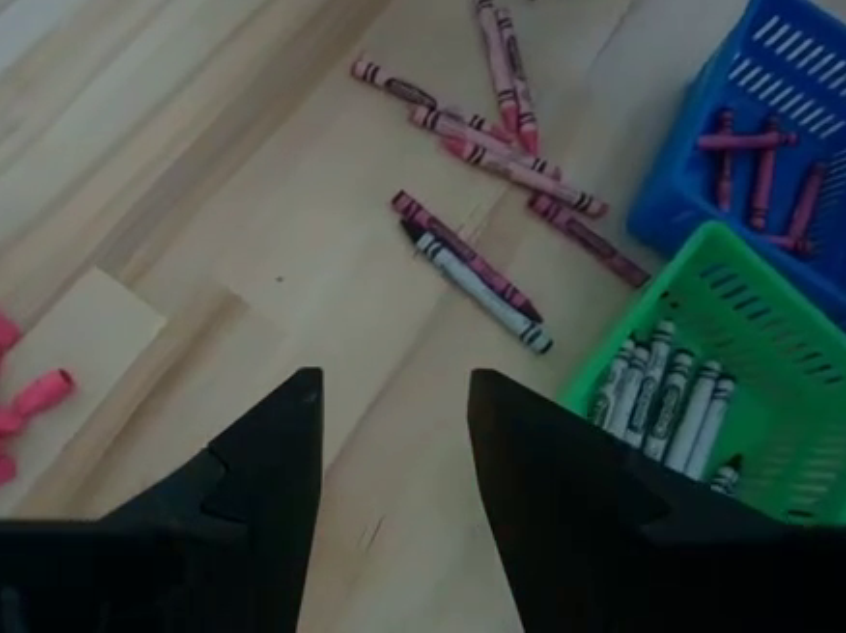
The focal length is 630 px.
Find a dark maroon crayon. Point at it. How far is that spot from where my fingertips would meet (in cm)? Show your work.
Where the fingertips would meet: at (402, 401), depth ≈ 11.0 cm
Dark maroon crayon: at (410, 209), depth ≈ 30.1 cm
Forward = object depth - fingertip depth = 30.1 - 11.0 = 19.1 cm
Right of the fingertips ≈ 2.2 cm
Down from the fingertips ≈ -5.9 cm
Total distance = sqrt(forward^2 + right^2 + down^2) = sqrt(19.1^2 + 2.2^2 + (-5.9)^2) = 20.1 cm
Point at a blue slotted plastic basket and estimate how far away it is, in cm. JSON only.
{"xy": [796, 70], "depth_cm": 34.2}
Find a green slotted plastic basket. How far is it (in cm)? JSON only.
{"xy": [817, 412], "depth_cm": 28.2}
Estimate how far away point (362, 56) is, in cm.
33.0
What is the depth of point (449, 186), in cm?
31.5
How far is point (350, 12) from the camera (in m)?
0.337
